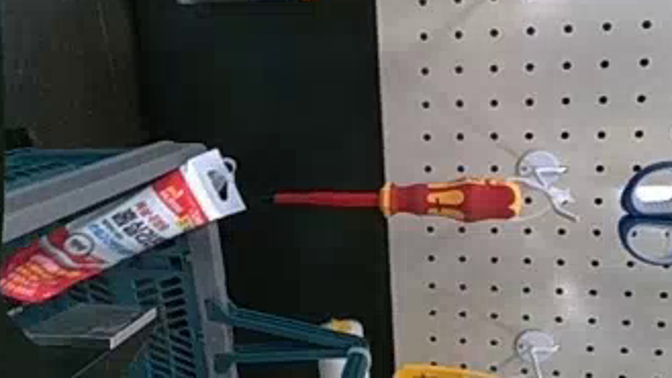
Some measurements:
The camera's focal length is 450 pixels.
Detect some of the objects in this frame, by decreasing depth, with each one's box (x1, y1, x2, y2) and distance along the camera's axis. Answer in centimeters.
1. white plastic hook: [515, 329, 560, 378]; 41.4 cm
2. white plastic hook: [513, 151, 578, 221]; 37.9 cm
3. red yellow screwdriver: [274, 178, 523, 223]; 31.4 cm

